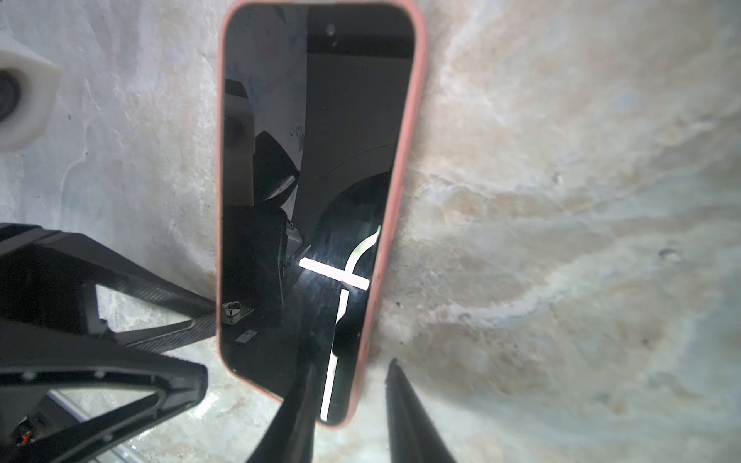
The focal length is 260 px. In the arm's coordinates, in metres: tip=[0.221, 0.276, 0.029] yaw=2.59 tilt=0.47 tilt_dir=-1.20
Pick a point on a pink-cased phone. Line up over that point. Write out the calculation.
Pink-cased phone: at (374, 294)
Where the gripper would land: (356, 364)
Gap right in the picture: about 0.007 m
Gap up in the picture: about 0.028 m
Picture right, in the arm's axes = (cos(yaw), sin(yaw)) = (cos(2.59), sin(2.59)) = (-0.852, 0.524)
Picture up, in the arm's axes = (-sin(yaw), cos(yaw)) = (-0.524, -0.852)
Move = gap right * picture right + gap up * picture up = 0.007 * (-0.852, 0.524) + 0.028 * (-0.524, -0.852) = (-0.021, -0.020) m
Goal = tip + move = (0.221, 0.276) + (-0.021, -0.020) = (0.200, 0.256) m
Length of the move = sqrt((-0.021)^2 + (-0.020)^2) = 0.029 m
Already lined up (within 0.02 m)? 0.029 >= 0.02, so no
